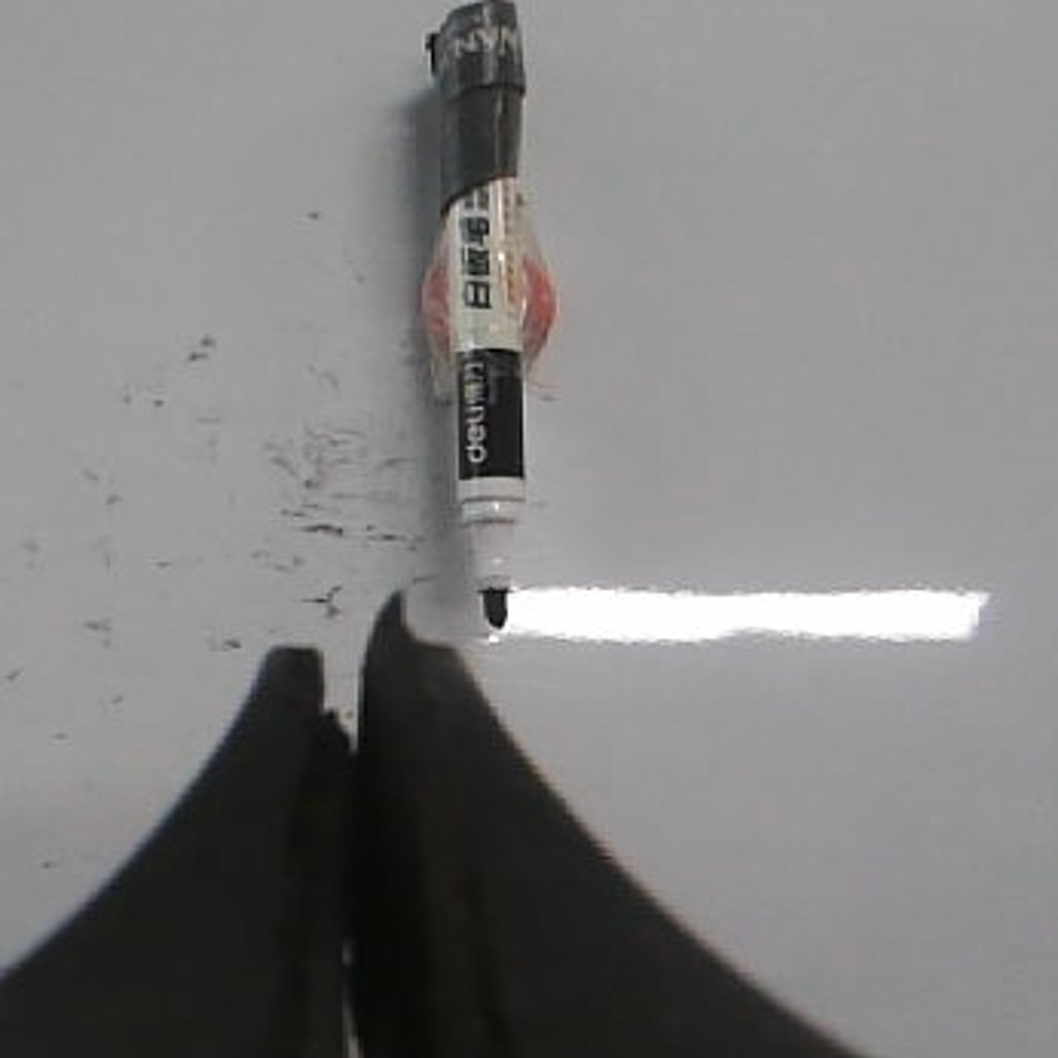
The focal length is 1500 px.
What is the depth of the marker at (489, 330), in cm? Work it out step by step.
Physical span ≈ 13.5 cm
Endpoints: (489, 1), (489, 625)
Apparent span = 625 - 1 = 624 px
Depth = focal length × physical span / apparent span = 1500 × 13.5 / 624 = 32.5 cm
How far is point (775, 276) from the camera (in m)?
0.347
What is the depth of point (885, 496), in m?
0.337
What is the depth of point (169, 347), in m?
0.346
